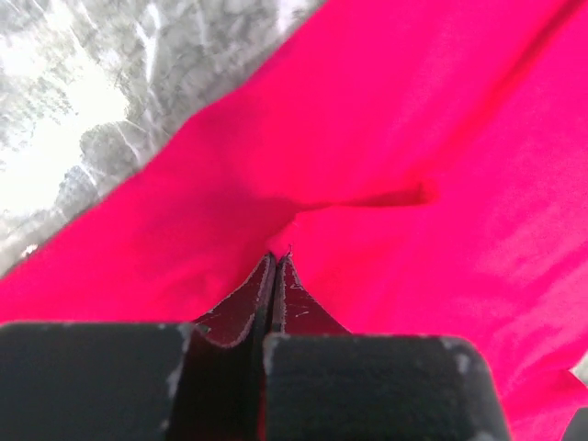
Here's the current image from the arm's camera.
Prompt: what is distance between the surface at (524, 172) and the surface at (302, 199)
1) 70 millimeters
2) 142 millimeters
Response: 2

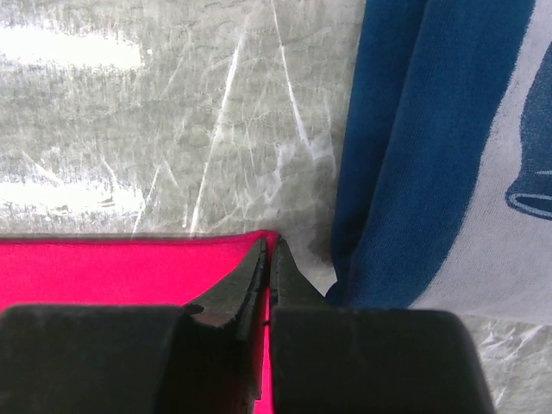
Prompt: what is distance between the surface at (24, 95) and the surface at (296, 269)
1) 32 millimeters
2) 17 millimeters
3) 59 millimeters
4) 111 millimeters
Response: 4

